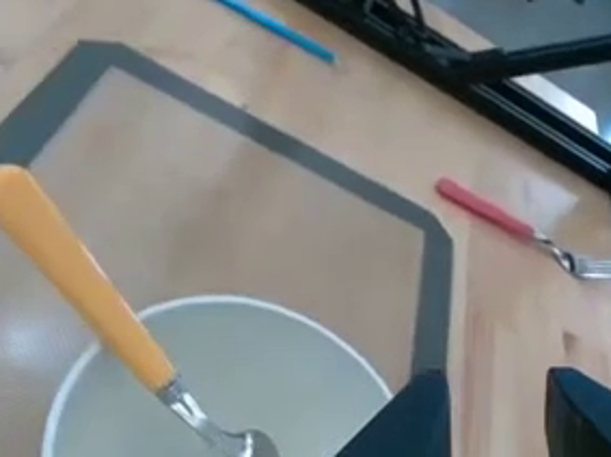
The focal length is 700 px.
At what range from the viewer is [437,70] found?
688mm

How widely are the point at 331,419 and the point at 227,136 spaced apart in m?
0.24

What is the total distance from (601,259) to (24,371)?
19.85 inches

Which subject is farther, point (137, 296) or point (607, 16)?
point (607, 16)

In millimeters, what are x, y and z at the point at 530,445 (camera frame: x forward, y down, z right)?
(434, 142, 147)

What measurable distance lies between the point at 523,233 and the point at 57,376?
40.1 cm

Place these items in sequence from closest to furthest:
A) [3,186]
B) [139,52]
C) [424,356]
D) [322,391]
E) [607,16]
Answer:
[3,186]
[322,391]
[424,356]
[139,52]
[607,16]

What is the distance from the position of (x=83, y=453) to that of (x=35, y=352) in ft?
0.25

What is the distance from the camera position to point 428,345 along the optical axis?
17.79 inches

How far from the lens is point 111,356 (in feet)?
0.94

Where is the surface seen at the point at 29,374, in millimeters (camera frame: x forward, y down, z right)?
(333, 66, -121)

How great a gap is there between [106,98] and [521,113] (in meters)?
0.42

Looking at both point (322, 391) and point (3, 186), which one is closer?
point (3, 186)

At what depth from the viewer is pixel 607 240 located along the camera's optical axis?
66.1 centimetres

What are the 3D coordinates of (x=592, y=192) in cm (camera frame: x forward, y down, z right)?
(71.2, -3.9, 30.7)

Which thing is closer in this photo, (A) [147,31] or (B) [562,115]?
(A) [147,31]

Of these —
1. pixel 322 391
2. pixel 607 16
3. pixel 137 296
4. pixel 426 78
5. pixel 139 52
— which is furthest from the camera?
pixel 607 16

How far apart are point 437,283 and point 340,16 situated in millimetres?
302

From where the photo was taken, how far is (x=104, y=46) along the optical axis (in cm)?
50.6

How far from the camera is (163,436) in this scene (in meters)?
0.33

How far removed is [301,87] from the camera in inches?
23.06

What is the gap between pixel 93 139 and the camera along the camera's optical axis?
0.45 m

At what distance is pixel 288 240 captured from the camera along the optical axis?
0.46 m
